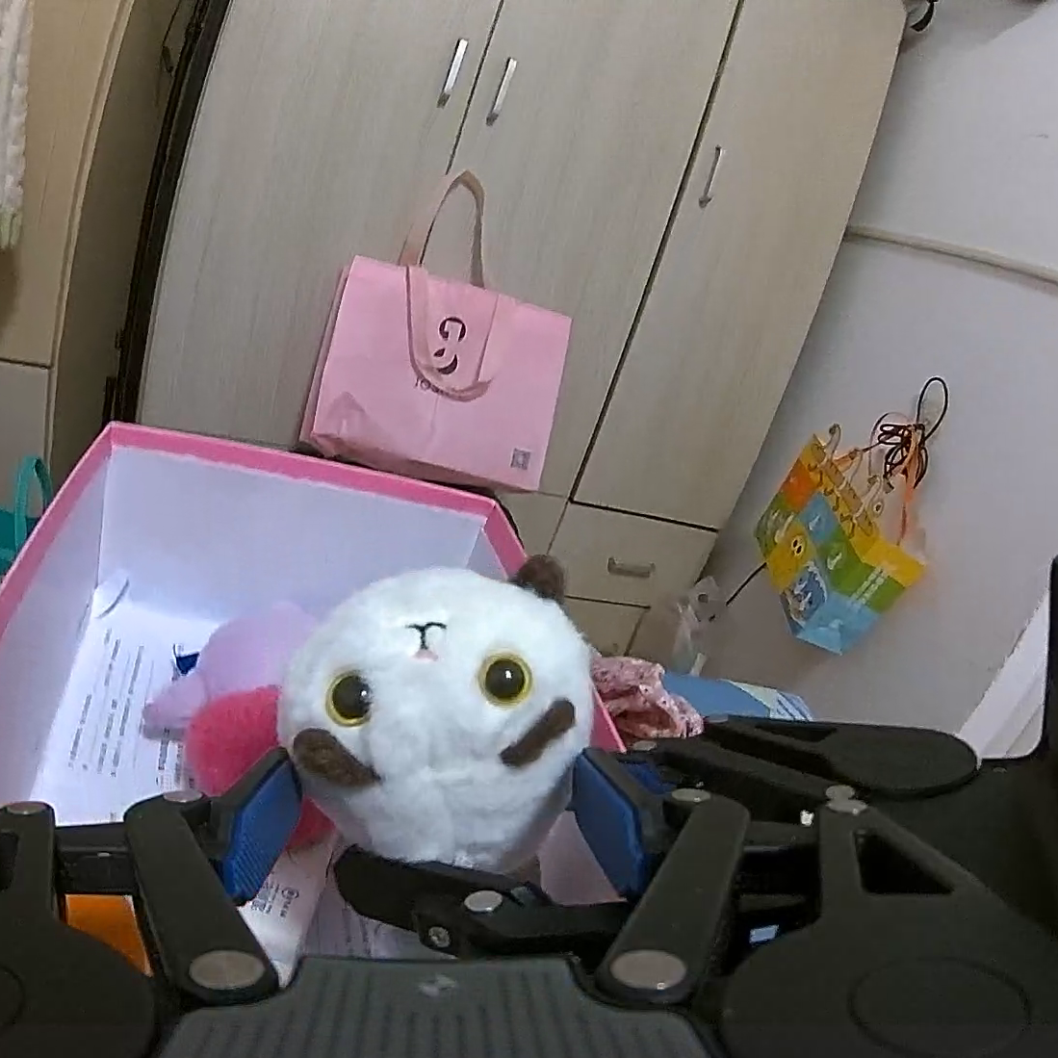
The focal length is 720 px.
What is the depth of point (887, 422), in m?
0.870
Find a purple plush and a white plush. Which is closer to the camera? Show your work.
Purple plush: pixel (250, 649), depth ≈ 29.5 cm
White plush: pixel (416, 784), depth ≈ 13.3 cm
Compare the depths: 13.3 < 29.5
Closer to the camera: white plush
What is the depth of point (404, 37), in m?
0.738
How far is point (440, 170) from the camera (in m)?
0.853
